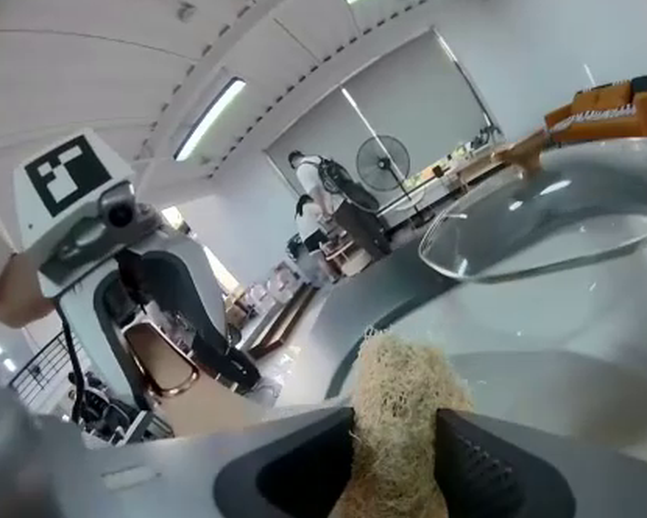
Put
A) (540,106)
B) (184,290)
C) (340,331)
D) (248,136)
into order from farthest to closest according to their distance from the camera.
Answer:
(248,136) → (540,106) → (340,331) → (184,290)

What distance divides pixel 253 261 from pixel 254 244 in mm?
388

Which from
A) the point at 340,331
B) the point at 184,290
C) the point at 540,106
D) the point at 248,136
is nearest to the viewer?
the point at 184,290

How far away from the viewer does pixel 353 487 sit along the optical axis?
7.5cm

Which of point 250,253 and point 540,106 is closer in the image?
point 540,106

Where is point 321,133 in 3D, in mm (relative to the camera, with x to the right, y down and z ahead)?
(-104, -2039, 3776)

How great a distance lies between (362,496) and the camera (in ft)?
0.228

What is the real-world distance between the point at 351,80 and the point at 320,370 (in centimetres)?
419.2

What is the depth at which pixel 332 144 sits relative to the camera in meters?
3.794

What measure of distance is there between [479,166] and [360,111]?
1.981 metres

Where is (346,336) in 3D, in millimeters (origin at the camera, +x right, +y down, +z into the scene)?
(24, 88, 263)

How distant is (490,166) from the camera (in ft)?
8.316

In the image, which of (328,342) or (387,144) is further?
(387,144)

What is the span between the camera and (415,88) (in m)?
3.024

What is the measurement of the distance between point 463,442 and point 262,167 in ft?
15.344

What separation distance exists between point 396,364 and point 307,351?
9.56 inches

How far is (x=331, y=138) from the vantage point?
3759 millimetres

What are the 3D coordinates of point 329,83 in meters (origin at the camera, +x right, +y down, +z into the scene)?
(-0.057, -2.710, 3.365)

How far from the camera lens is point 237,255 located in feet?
16.932

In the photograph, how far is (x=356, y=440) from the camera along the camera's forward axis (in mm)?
82

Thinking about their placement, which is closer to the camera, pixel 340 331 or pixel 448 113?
pixel 340 331

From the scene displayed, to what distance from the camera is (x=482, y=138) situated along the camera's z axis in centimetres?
283.9

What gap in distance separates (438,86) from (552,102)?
179.3 centimetres
